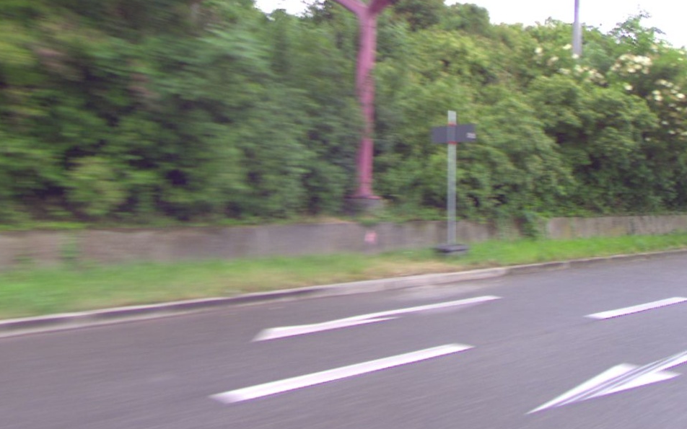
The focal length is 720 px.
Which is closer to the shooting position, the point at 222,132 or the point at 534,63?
the point at 222,132

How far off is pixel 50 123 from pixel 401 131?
8517mm

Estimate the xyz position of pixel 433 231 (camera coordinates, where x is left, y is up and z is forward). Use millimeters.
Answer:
(-1955, -370, 16410)

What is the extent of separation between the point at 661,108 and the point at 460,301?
1426cm

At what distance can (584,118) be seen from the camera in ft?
66.8

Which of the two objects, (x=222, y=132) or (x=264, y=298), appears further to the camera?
(x=222, y=132)

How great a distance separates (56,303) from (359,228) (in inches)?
297

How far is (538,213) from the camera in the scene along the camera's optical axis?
63.3 feet

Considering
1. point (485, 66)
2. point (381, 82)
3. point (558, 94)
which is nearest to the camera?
point (381, 82)

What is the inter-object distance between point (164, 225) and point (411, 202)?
21.6 feet

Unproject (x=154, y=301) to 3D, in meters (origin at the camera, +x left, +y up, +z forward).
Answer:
(2.36, -1.05, 8.74)

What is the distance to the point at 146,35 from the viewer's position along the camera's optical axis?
1100 cm

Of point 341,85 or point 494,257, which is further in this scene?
point 341,85

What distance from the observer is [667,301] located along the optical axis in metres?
11.1

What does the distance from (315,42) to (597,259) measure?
25.6ft

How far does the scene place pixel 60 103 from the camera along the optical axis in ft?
35.5

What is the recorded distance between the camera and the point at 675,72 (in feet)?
74.3

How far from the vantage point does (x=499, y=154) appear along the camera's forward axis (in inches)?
706

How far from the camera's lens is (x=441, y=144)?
56.5 ft

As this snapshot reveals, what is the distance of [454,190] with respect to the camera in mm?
15022

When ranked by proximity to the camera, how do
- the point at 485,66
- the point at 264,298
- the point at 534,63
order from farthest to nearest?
the point at 534,63, the point at 485,66, the point at 264,298

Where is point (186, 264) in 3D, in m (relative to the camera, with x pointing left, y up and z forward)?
(2.37, -0.74, 10.64)

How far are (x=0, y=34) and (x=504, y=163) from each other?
12013mm
